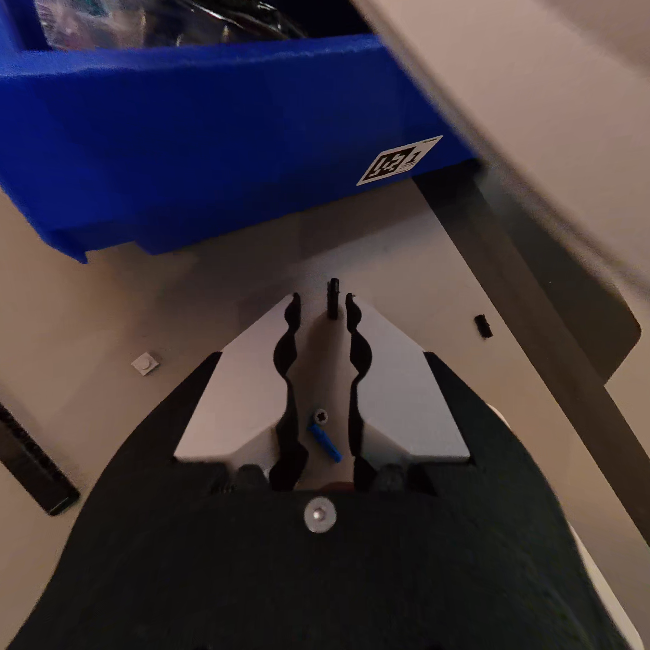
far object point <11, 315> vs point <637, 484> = Point <637, 484>
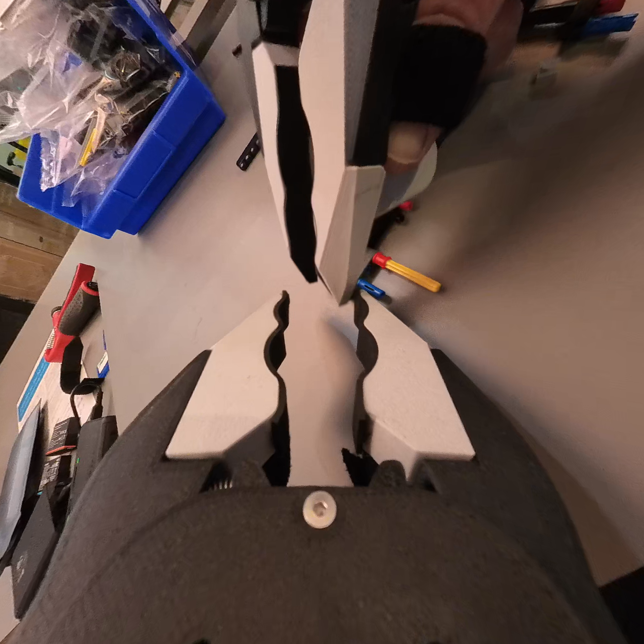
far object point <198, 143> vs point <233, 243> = Point <198, 143>
